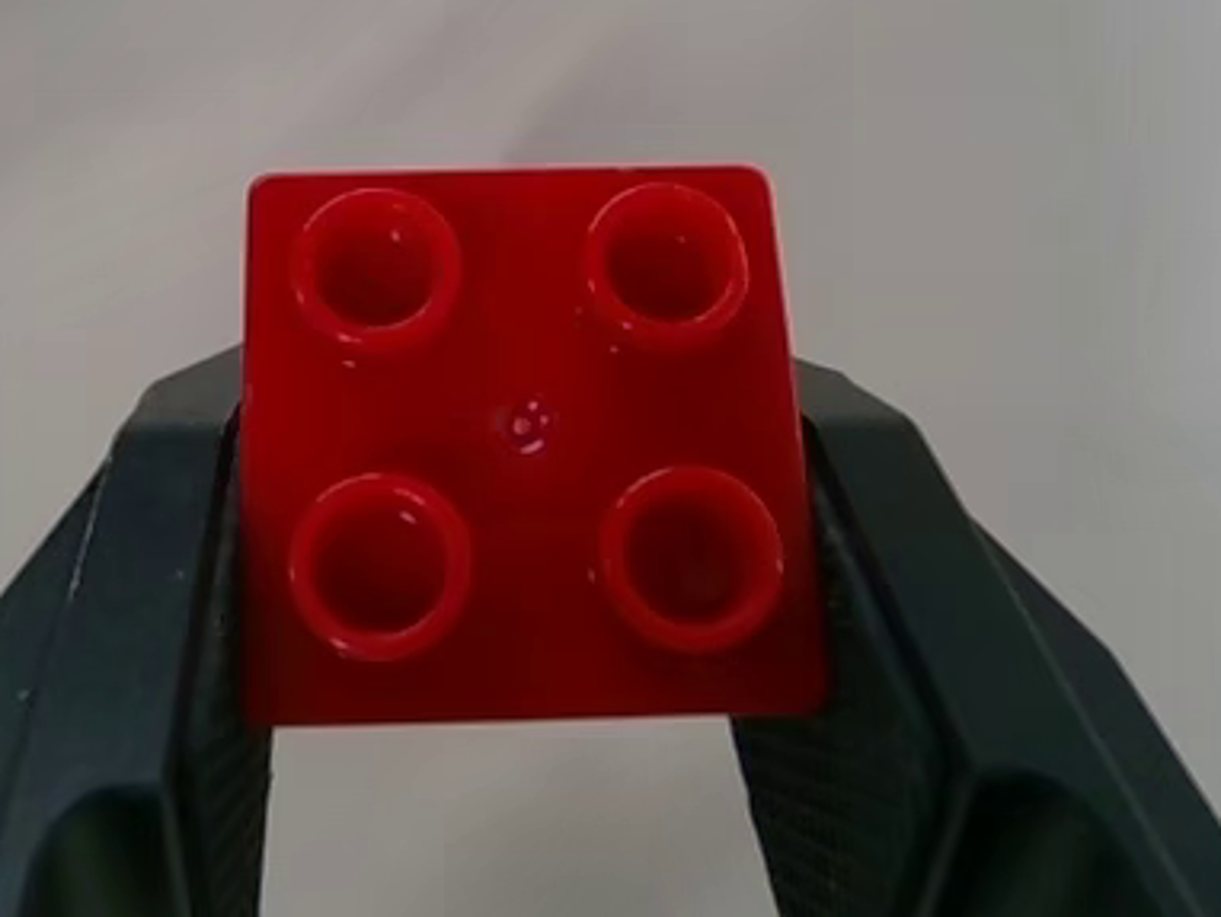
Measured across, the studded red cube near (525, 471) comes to 3.2 cm.
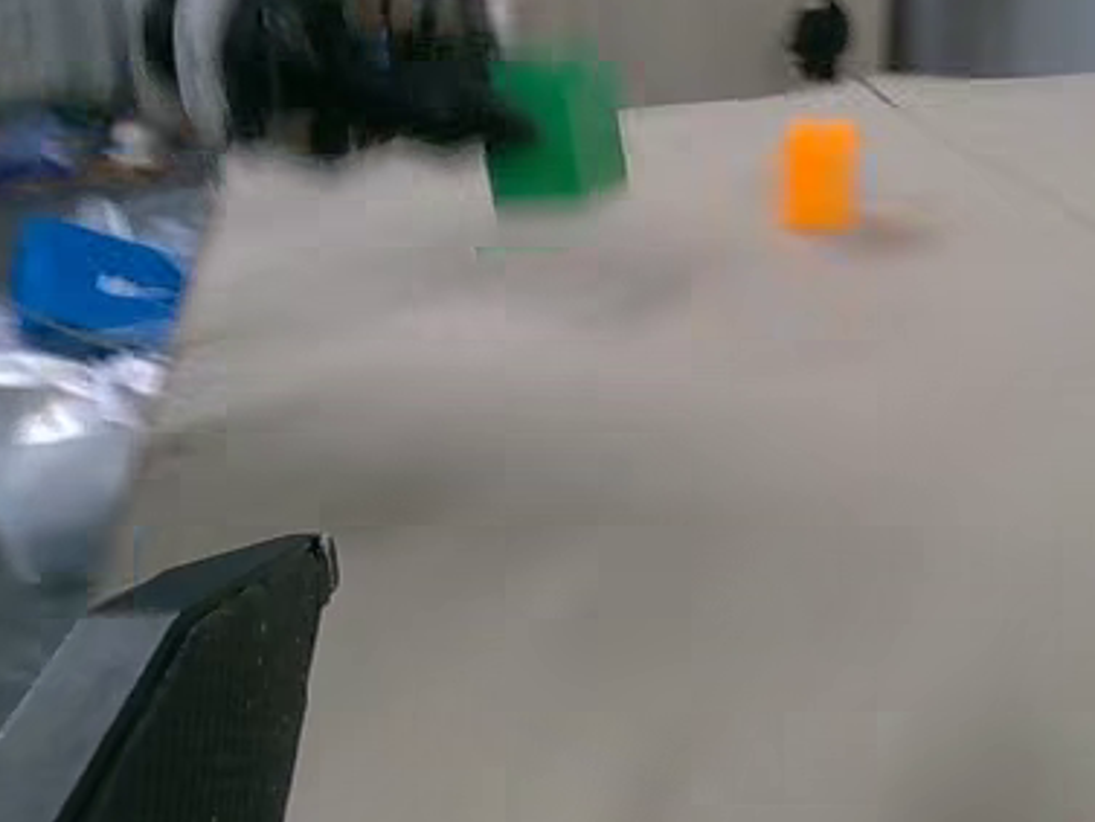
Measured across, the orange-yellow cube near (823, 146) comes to 3.4 cm.
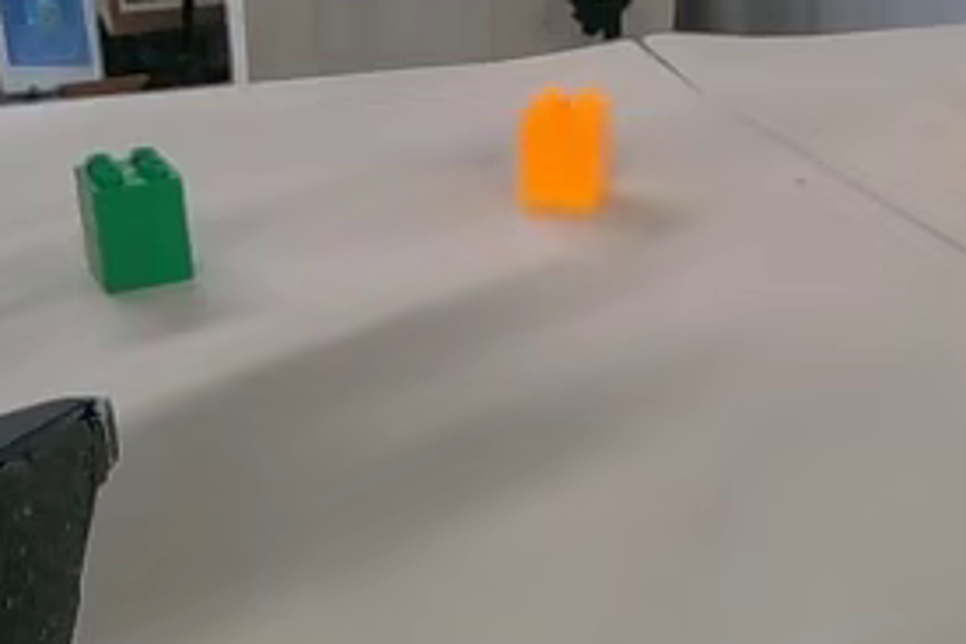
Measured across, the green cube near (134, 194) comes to 3.5 cm.
